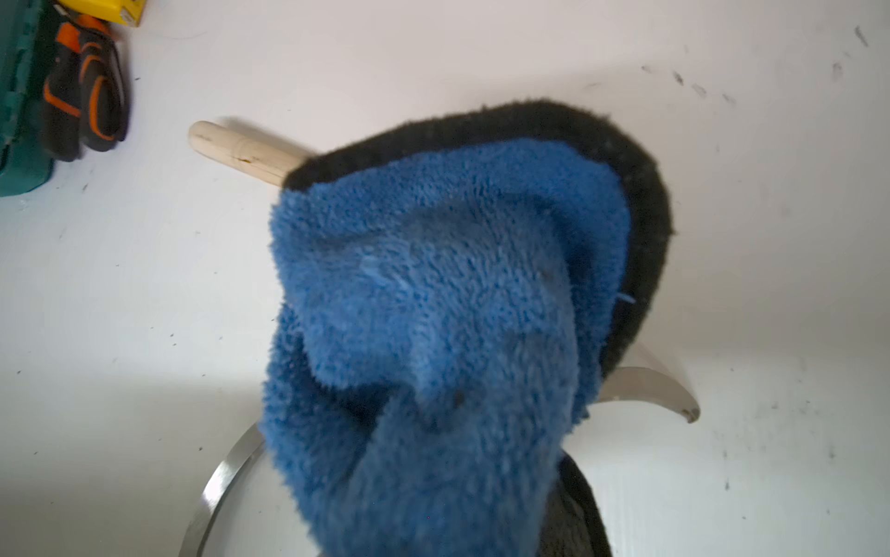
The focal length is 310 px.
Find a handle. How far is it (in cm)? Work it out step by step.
Position in the image: (220, 144)
Opposite edges: (241, 171), (251, 138)
Apparent span = √((251 − 241)² + (171 − 138)²) = 34 px
Actual span ≈ 2.4 cm
Depth = focal length × actual span ÷ apparent span = 310 × 2.4 ÷ 34 = 21.9 cm
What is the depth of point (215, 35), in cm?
27.4
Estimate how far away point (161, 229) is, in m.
0.247
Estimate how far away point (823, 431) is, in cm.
16.1
